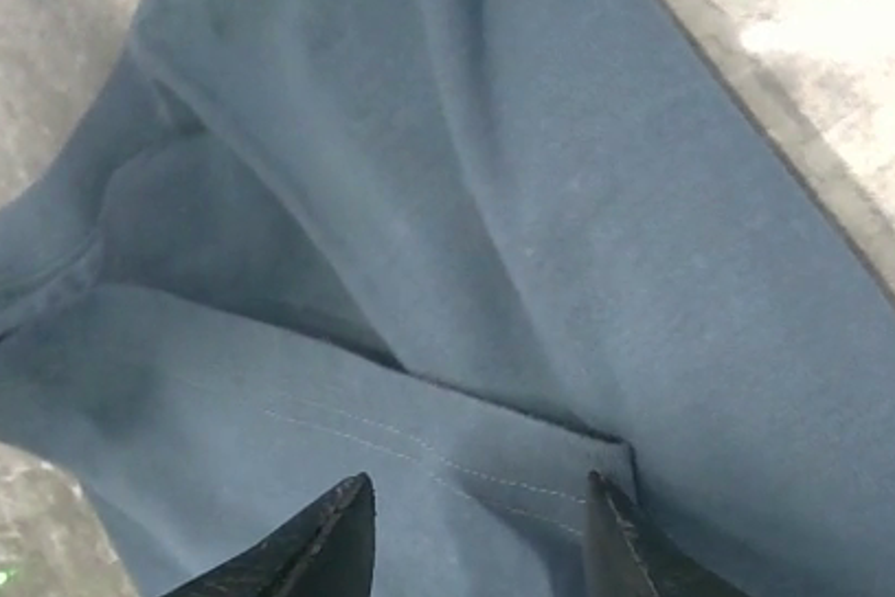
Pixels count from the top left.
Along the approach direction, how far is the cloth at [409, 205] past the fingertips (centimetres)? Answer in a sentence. Along where the gripper points, the separation between its tips and the cloth at [409, 205] is 5.5 cm.
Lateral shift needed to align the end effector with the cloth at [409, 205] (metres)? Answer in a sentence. Compared with the fingertips, the cloth at [409, 205] sits off to the side by 0.014 m to the left.
